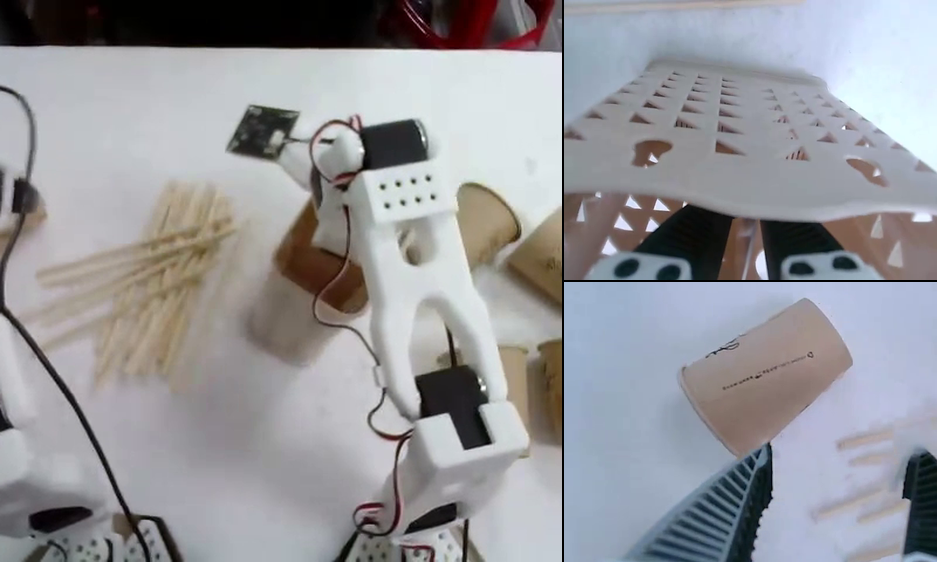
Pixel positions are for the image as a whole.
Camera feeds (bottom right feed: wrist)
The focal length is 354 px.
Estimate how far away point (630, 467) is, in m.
0.27
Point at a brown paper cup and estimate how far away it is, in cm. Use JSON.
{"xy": [766, 373], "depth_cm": 18.8}
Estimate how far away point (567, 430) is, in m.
0.28
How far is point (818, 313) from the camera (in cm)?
19.2
